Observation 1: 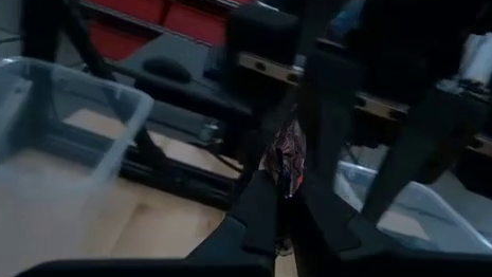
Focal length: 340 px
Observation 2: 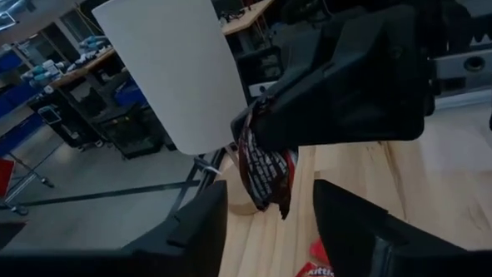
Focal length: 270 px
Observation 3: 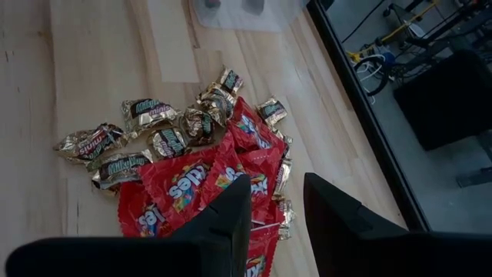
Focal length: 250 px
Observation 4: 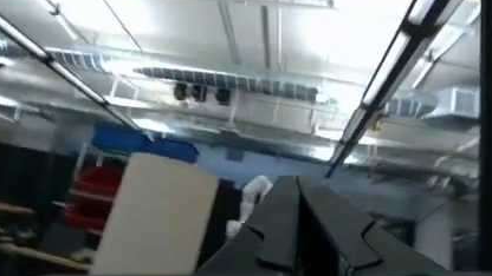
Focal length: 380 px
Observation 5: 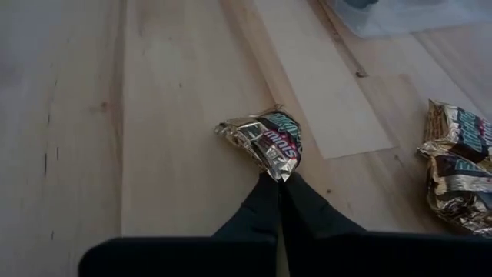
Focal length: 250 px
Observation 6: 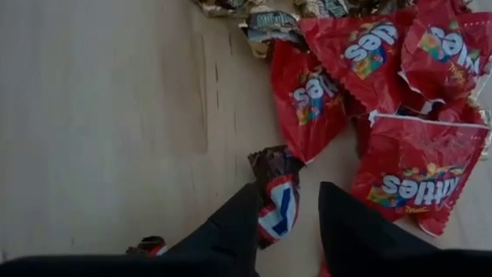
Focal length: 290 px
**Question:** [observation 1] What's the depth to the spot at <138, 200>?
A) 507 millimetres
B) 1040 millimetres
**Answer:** A

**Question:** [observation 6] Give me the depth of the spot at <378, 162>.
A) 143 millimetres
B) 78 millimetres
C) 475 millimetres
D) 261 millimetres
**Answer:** A

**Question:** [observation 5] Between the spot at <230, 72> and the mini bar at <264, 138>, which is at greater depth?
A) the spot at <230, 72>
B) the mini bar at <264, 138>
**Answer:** A

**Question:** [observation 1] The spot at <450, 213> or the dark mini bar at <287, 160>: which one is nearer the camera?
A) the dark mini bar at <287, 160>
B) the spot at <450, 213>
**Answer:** A

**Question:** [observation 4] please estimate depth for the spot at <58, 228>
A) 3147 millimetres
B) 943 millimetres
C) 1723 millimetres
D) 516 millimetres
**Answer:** A

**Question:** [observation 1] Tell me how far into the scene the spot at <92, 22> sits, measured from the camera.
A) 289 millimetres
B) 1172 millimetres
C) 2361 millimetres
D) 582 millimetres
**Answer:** C

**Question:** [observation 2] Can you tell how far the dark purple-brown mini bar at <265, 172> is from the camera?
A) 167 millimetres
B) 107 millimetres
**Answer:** B

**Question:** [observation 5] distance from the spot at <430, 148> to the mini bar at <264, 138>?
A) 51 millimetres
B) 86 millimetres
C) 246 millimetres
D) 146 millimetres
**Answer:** B

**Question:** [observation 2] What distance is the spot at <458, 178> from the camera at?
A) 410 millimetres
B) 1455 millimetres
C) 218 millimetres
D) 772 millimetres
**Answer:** A

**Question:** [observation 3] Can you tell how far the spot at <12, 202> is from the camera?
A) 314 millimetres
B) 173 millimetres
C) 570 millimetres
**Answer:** B

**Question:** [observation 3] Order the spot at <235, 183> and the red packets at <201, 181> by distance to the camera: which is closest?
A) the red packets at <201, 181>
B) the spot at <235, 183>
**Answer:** B

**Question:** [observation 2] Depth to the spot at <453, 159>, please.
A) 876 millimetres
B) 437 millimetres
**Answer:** B

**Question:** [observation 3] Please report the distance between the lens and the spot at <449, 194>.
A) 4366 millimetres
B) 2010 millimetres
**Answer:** B

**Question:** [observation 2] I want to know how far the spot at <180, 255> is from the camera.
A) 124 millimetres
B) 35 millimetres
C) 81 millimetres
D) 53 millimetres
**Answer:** D

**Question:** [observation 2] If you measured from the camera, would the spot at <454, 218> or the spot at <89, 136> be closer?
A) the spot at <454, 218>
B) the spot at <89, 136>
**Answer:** A

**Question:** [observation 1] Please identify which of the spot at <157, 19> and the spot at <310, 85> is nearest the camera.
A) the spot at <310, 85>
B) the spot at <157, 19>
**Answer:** A

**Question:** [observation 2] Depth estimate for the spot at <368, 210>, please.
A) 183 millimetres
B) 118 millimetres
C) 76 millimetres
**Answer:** C

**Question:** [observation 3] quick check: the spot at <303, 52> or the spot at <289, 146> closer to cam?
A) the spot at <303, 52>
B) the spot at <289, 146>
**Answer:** B

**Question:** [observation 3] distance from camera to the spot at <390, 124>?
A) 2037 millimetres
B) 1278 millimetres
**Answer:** A

